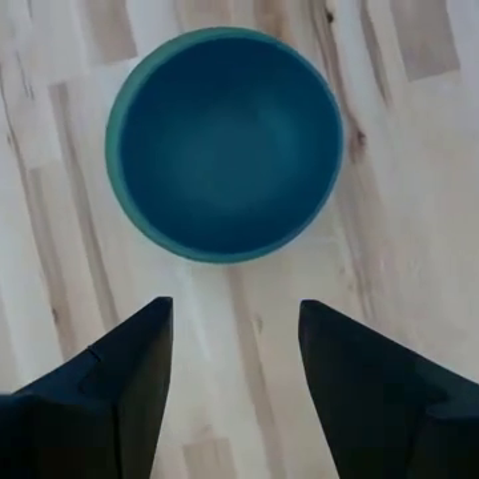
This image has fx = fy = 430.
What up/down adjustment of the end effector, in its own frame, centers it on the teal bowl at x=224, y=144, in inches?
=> 0.5 inches up
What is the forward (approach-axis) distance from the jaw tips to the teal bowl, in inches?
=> approx. 9.7 inches
